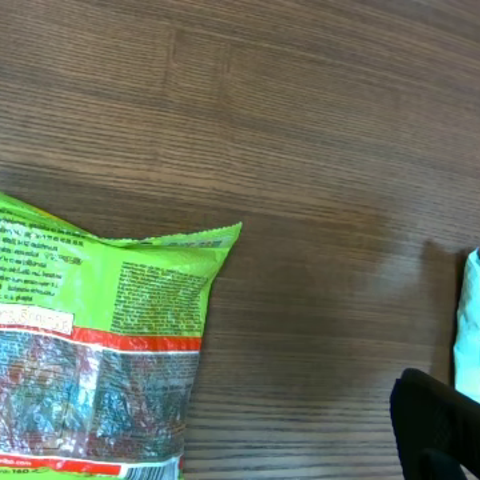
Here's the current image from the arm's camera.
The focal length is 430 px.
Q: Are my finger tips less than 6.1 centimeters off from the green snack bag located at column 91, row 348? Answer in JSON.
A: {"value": false}
